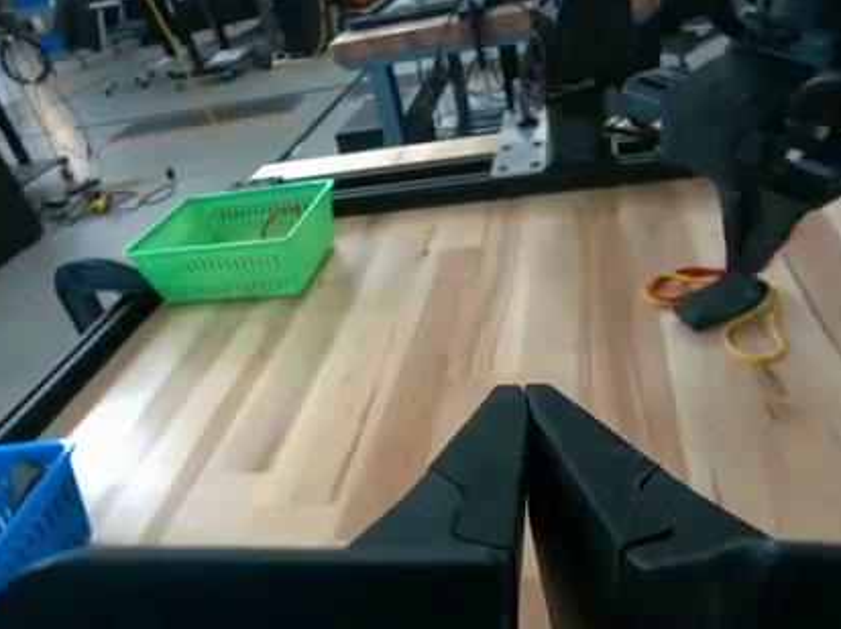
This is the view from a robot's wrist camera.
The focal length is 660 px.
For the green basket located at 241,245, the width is 16 cm.
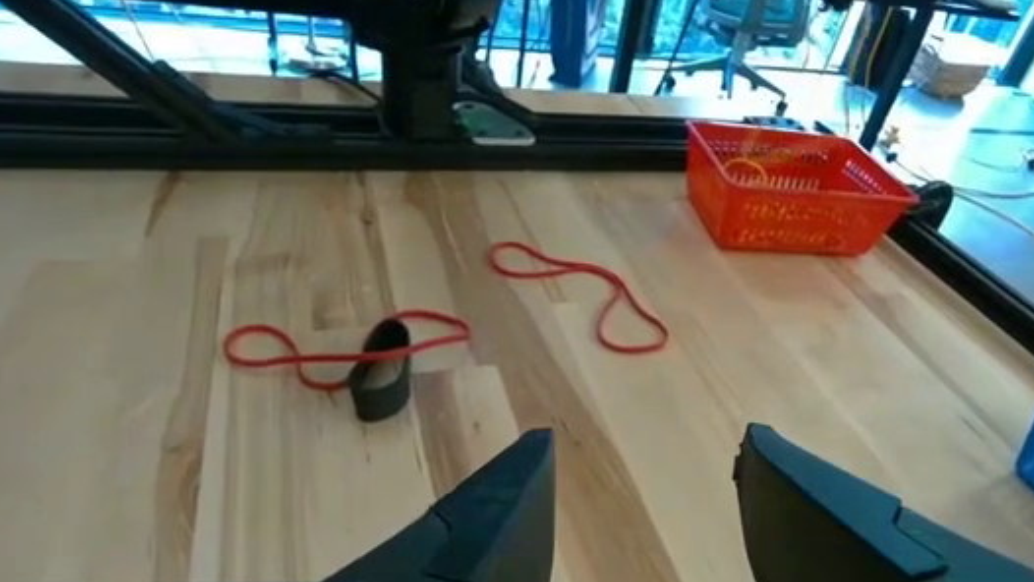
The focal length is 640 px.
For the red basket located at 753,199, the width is 16 cm.
